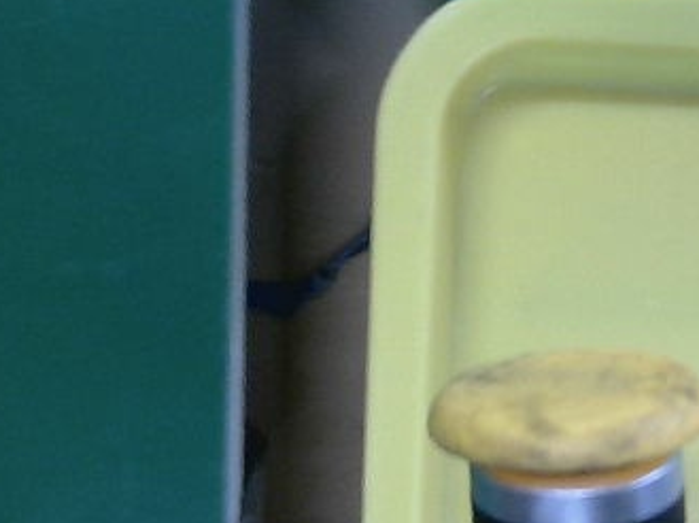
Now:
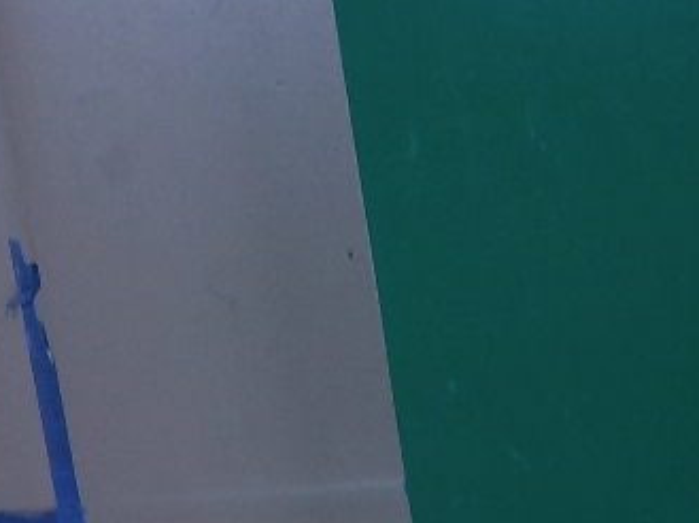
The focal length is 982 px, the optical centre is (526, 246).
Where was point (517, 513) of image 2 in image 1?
out of view
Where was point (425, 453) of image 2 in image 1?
out of view
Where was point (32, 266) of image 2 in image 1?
out of view
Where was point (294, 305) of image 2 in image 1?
out of view
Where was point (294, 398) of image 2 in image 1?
out of view
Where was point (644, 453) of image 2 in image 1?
out of view
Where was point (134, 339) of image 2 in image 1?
out of view
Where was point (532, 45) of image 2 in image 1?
out of view
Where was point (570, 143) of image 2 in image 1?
out of view
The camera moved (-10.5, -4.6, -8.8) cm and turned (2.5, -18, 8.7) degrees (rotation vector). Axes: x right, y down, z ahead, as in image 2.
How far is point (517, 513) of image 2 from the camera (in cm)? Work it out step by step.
Same point in image 1: out of view, so can't triangulate
Depth ~ 29.8 cm
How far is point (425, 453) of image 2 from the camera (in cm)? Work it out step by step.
Same point in image 1: out of view, so can't triangulate
Depth ~ 29.8 cm
